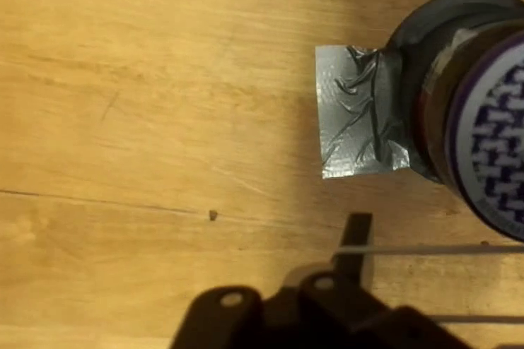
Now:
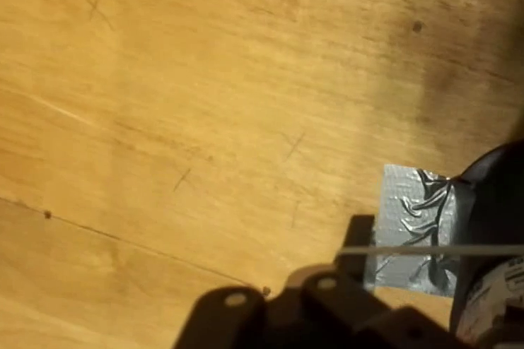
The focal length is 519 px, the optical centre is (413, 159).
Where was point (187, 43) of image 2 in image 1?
out of view
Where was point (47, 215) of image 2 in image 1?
out of view
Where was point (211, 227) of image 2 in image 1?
[146, 156]
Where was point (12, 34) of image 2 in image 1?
out of view
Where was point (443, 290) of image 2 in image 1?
[389, 163]
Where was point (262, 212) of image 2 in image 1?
[200, 125]
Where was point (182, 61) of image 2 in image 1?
out of view
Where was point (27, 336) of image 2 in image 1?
out of view
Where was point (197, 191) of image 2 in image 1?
[128, 117]
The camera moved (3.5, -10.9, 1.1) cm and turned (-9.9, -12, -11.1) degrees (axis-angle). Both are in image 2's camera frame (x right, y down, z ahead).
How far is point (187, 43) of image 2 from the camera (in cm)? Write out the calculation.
Match in image 1: out of view, so can't triangulate
Estimated depth: about 24.1 cm
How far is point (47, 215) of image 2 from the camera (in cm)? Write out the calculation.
Match in image 1: out of view, so can't triangulate
Estimated depth: about 30.0 cm
